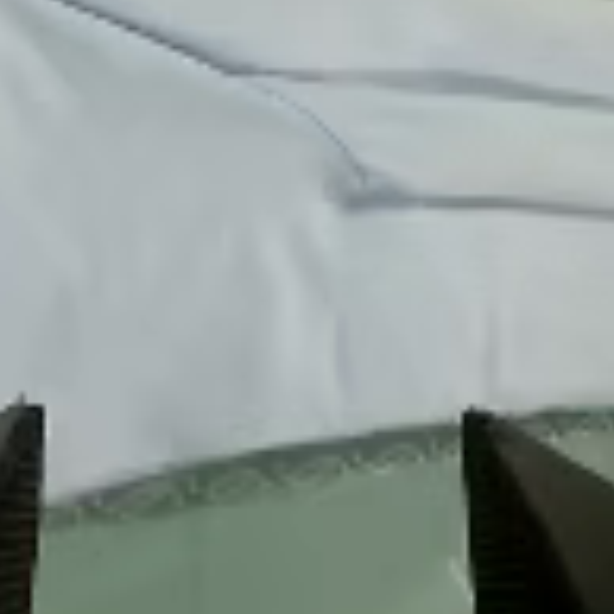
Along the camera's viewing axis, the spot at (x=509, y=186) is 557 mm out.
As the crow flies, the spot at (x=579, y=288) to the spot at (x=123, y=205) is 206 mm.
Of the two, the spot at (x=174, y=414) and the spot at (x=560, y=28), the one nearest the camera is the spot at (x=174, y=414).
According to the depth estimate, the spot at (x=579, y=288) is 584 mm from the camera.
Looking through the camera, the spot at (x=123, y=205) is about 455 mm away.
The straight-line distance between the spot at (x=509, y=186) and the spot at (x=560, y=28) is 64 mm.
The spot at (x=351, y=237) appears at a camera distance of 512 mm.
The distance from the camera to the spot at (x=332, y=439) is 514 mm.
